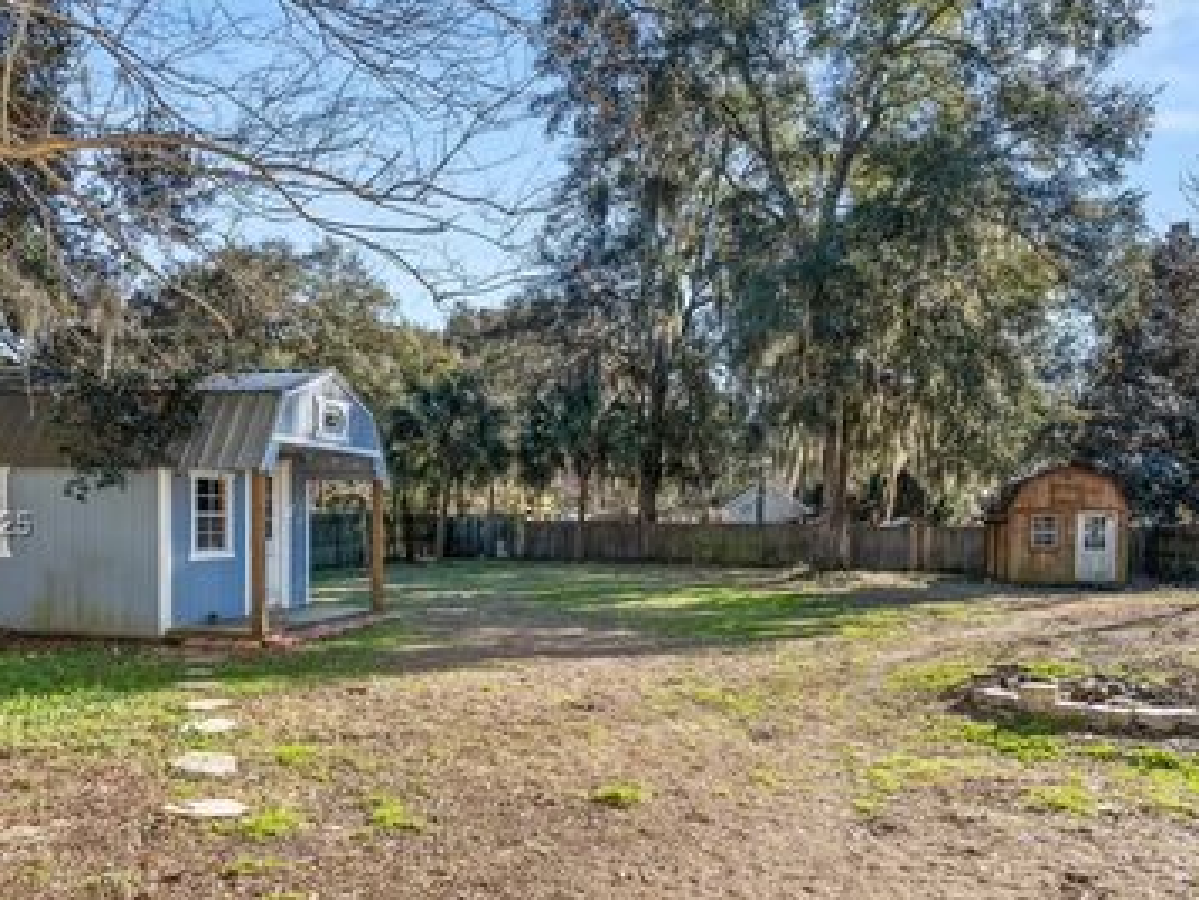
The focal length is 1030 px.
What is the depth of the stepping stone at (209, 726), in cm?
630.5
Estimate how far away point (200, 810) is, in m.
4.57
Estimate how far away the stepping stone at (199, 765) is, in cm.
537.1
